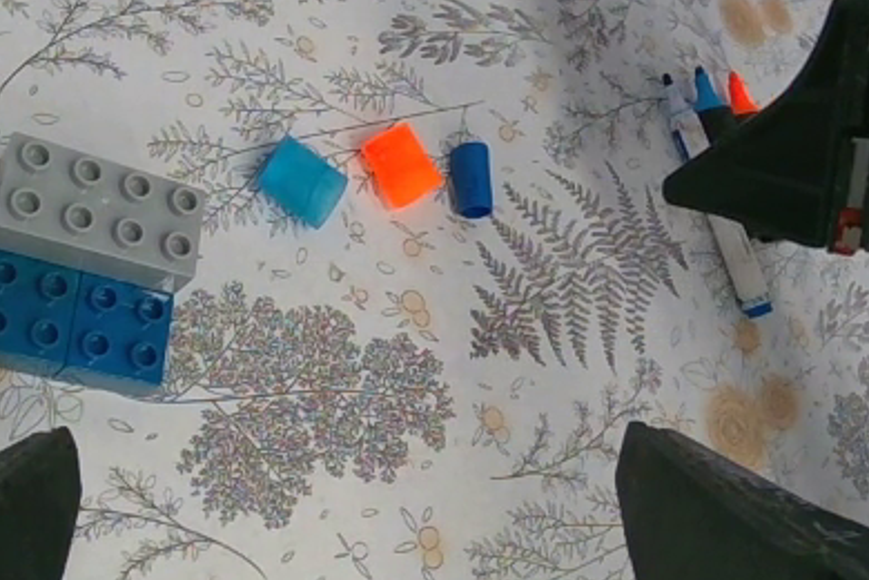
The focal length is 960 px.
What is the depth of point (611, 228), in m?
0.473
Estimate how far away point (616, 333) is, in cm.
45.5
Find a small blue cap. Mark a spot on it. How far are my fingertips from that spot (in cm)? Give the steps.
Where the fingertips would meet: at (347, 450), depth: about 14.9 cm
Small blue cap: at (471, 184), depth: about 41.8 cm
Forward = object depth - fingertip depth = 41.8 - 14.9 = 26.9 cm
Right of the fingertips: about 5.0 cm
Down from the fingertips: about -8.2 cm
Straight-line distance = sqrt(forward^2 + right^2 + down^2) = sqrt(26.9^2 + 5.0^2 + (-8.2)^2) = 28.6 cm
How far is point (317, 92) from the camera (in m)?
0.402
